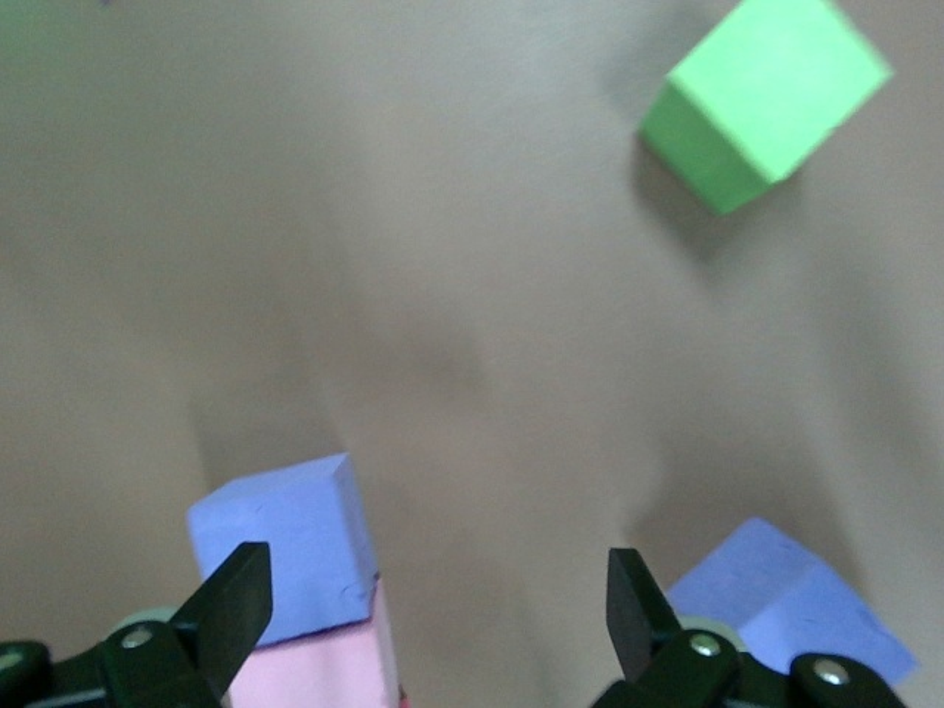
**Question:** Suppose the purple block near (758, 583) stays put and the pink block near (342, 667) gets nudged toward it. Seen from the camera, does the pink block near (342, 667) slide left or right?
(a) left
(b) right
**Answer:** b

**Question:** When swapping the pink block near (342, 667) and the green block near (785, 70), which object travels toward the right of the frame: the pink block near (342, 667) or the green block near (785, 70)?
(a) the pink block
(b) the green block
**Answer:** a

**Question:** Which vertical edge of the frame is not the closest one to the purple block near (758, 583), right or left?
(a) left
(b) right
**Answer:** a

